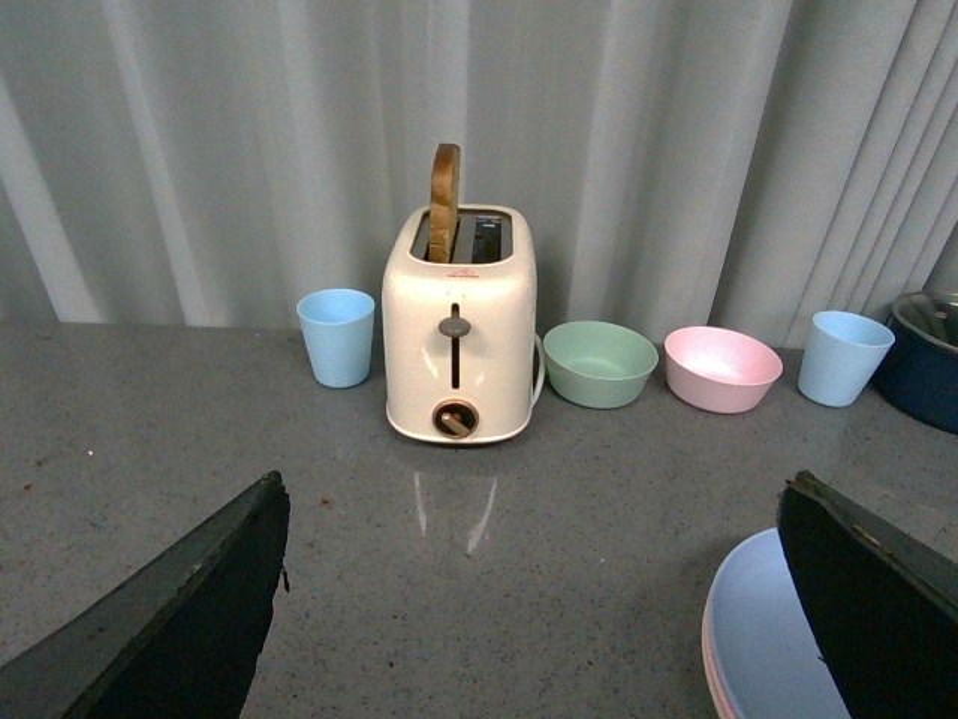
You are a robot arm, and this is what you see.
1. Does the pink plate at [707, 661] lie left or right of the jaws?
right
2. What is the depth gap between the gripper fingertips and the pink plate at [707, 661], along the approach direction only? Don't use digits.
thirteen centimetres
